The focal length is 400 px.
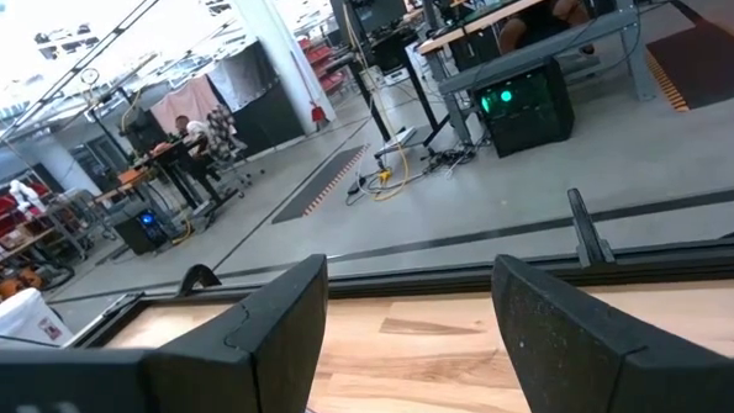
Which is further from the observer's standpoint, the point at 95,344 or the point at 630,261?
the point at 95,344

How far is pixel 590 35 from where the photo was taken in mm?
2481

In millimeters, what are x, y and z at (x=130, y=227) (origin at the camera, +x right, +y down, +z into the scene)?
(-2825, 250, 4743)

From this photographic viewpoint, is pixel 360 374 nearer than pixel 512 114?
Yes

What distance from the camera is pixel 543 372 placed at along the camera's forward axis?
0.077 m

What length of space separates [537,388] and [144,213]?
5.394 meters

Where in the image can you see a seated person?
(196, 132)

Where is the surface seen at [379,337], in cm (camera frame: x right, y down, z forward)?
(1.2, 12.8, 38.8)

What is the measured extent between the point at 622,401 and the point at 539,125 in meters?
3.079

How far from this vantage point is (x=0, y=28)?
4034 mm

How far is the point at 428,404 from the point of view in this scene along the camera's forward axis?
0.972 feet

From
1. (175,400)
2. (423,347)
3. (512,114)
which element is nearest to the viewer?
(175,400)

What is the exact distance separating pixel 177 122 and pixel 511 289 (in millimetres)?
5200

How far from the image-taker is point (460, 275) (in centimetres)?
38.5

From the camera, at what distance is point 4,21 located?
13.247 ft

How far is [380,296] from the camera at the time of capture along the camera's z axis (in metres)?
0.446

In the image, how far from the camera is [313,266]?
0.095m

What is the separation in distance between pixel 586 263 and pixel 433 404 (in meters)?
0.165
